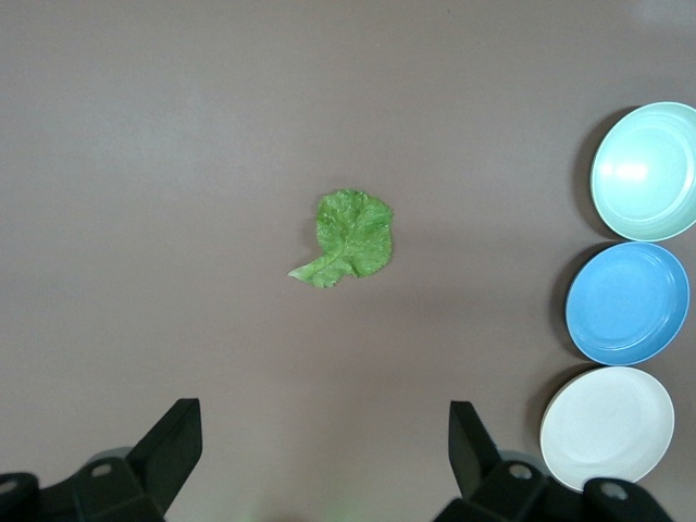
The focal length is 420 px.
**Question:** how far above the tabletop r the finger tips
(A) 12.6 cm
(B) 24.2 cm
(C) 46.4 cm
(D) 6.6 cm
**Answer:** C

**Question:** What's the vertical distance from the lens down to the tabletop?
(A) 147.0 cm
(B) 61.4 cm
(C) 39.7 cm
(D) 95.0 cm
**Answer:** B

